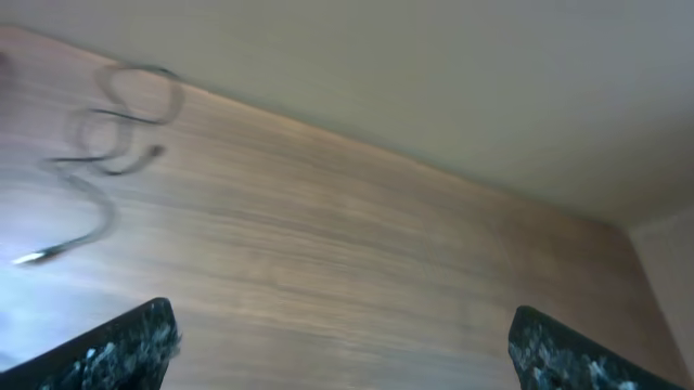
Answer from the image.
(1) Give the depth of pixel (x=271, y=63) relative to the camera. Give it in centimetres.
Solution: Around 60.3 centimetres
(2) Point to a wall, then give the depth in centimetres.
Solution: (x=435, y=75), 60.0 centimetres
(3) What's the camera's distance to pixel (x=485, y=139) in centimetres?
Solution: Around 71.4 centimetres
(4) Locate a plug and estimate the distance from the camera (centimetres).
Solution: (x=26, y=257), 41.6 centimetres
